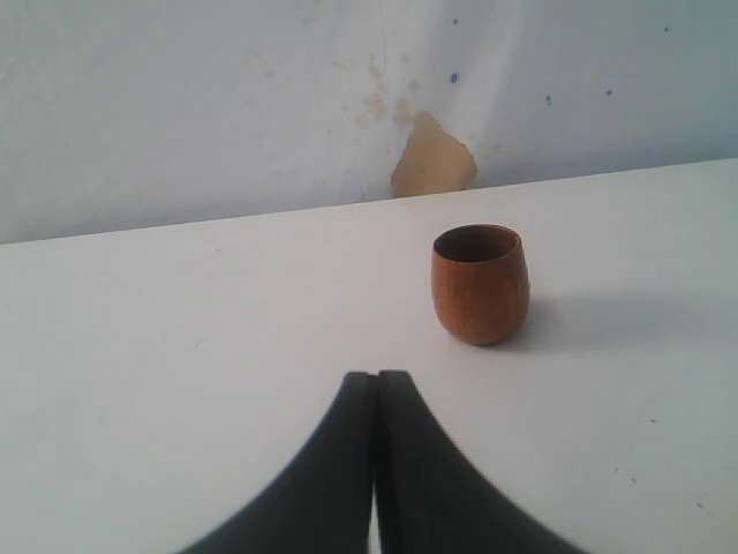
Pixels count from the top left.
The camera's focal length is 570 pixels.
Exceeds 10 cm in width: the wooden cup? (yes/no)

no

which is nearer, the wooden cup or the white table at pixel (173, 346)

the wooden cup

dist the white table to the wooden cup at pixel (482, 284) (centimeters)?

28.3 cm

